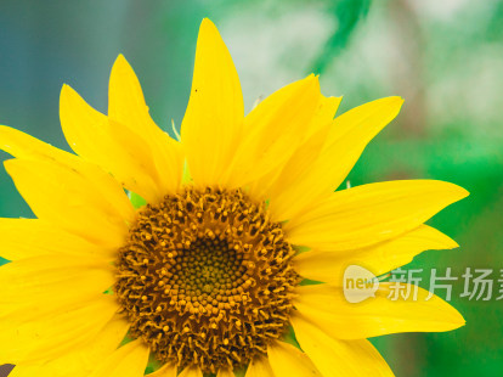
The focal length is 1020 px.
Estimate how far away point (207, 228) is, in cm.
28.6
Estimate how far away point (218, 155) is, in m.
0.270
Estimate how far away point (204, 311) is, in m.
0.291
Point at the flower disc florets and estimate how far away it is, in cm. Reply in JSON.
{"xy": [207, 280], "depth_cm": 29.8}
